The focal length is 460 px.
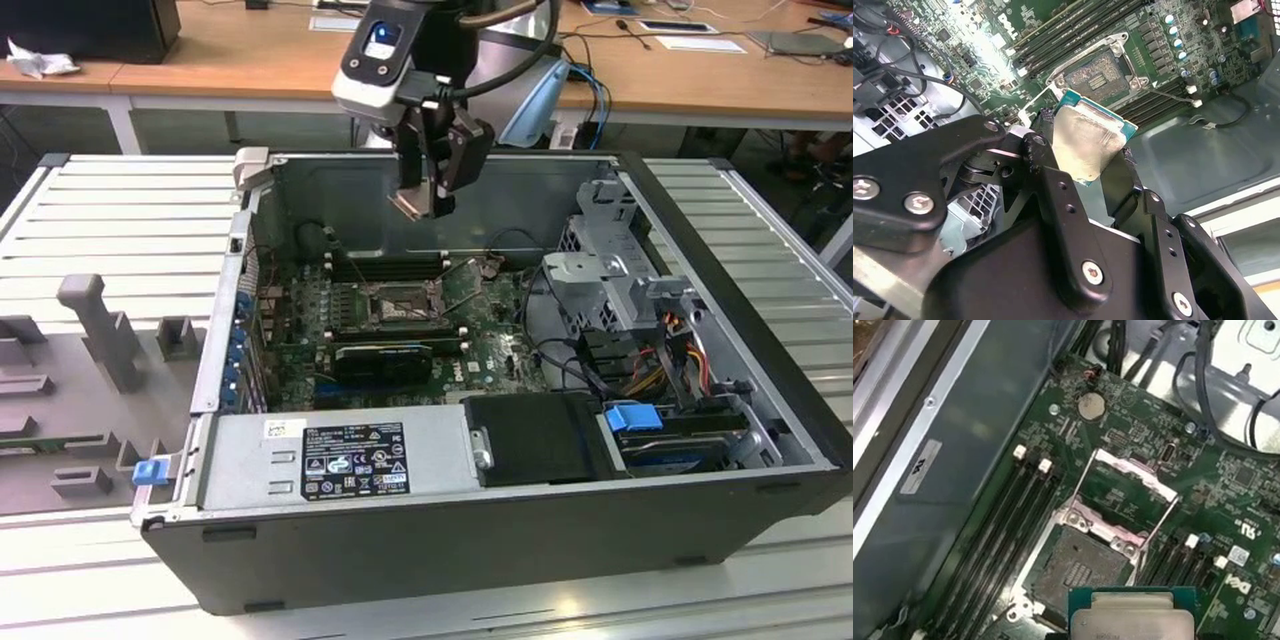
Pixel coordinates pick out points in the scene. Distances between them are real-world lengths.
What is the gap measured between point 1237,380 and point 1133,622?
15.9cm

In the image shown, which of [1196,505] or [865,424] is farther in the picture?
[865,424]

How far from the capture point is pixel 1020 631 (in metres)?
0.33

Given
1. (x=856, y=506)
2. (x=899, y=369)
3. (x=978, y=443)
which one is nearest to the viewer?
(x=856, y=506)

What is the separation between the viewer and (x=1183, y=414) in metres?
0.33

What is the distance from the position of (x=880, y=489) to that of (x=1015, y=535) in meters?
0.15

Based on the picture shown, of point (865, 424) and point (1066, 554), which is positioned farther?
point (865, 424)

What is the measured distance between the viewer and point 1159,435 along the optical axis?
329 mm

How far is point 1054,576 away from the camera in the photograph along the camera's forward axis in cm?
32.8

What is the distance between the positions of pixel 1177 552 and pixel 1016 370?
0.542ft

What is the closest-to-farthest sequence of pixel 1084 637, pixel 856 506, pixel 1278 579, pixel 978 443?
pixel 1084 637 < pixel 856 506 < pixel 978 443 < pixel 1278 579

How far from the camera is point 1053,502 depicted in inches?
13.13

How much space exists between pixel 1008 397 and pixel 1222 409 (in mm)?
163

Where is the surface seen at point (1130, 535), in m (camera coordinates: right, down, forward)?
(0.045, 0.039, 0.315)

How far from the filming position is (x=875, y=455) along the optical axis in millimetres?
194

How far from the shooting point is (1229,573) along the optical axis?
1.041ft

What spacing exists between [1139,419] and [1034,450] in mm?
81

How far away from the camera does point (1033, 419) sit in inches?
13.41

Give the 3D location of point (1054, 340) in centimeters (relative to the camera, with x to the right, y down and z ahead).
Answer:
(-0.8, -9.9, 32.2)

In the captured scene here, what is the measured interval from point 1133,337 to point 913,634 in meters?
0.28

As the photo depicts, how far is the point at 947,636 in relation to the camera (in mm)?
330

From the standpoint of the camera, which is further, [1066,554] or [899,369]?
[899,369]

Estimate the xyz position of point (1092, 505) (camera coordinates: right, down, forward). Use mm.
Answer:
(20, 19, 332)
